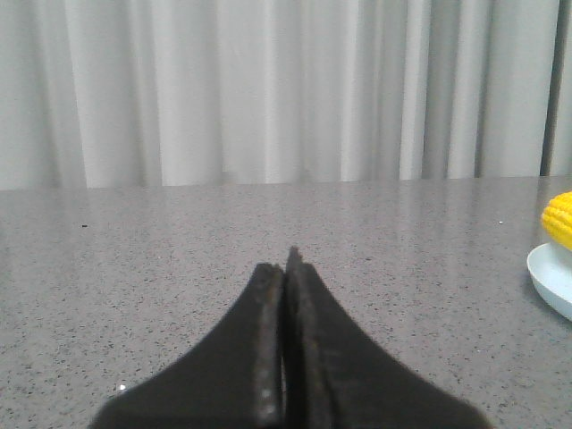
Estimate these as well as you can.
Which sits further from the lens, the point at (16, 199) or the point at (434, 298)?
the point at (16, 199)
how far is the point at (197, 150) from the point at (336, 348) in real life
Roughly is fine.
about 700 millimeters
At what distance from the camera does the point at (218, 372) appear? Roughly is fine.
about 68 millimeters
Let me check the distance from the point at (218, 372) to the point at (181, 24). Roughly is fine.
about 708 millimeters
